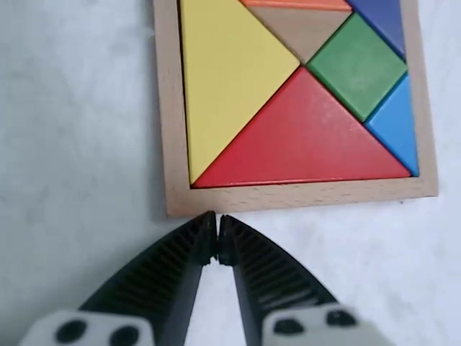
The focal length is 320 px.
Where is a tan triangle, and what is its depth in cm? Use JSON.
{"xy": [302, 25], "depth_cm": 14.5}
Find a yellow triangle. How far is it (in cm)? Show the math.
Pixel: (223, 79)
Endpoints: (185, 91), (280, 86)
Span in the image = √((280 - 185)² + (91 - 86)²) = 95 px
Physical span ≈ 4.1 cm
Depth = focal length · physical span / span in the image = 320 · 4.1 / 95 = 13.8 cm
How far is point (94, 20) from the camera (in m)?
0.128
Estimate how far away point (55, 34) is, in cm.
12.6
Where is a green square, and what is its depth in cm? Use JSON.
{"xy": [356, 65], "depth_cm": 15.0}
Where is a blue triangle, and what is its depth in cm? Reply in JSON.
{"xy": [400, 126], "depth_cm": 15.2}
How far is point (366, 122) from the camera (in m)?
0.149
